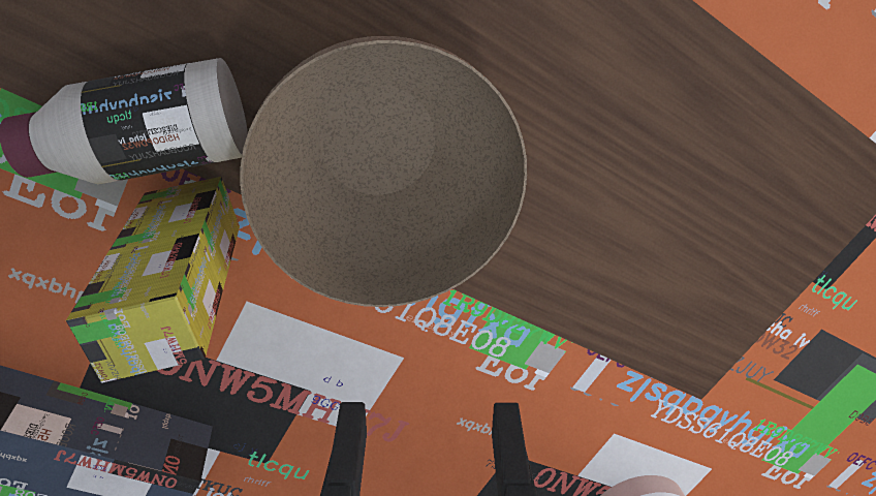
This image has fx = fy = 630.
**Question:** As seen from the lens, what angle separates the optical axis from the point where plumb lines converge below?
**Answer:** 30°

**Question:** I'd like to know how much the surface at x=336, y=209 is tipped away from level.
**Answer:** 45°

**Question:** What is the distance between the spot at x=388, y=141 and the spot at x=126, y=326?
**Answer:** 17 cm

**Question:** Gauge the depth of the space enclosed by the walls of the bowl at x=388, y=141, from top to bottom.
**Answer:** 7 cm

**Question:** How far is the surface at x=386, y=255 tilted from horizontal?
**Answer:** 61°

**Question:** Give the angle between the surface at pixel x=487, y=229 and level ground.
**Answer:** 78°

